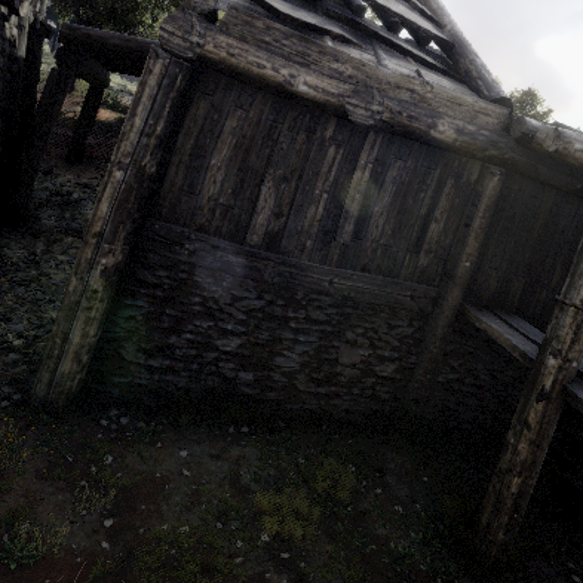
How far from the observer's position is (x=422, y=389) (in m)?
7.67

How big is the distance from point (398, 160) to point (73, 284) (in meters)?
4.59

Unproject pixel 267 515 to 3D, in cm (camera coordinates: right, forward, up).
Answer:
(-25, 568, -243)

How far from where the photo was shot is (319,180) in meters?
6.39

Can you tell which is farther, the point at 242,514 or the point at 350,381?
the point at 350,381

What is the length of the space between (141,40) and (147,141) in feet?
17.6

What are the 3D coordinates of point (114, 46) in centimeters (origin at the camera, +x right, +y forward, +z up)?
(-363, 923, 506)

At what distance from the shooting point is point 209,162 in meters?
5.99

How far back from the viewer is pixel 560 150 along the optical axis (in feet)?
19.2

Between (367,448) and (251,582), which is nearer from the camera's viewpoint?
(251,582)

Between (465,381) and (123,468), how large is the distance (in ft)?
17.1

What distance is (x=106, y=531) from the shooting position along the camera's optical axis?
5021mm

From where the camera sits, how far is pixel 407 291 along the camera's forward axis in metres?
7.18

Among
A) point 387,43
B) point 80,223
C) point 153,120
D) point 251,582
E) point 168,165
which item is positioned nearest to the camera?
point 251,582

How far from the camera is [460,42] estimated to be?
7811 millimetres

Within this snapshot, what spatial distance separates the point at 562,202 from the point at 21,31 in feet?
34.3

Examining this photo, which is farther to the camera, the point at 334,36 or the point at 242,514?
the point at 334,36

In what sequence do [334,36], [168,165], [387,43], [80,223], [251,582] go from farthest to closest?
[80,223], [387,43], [334,36], [168,165], [251,582]

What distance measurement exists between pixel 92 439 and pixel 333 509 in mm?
2993

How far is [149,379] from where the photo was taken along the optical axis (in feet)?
21.8

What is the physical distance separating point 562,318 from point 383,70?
3852mm

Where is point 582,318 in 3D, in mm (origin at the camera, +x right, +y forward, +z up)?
(3212, 5267, -265)

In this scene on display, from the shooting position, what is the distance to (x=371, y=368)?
7.40 meters
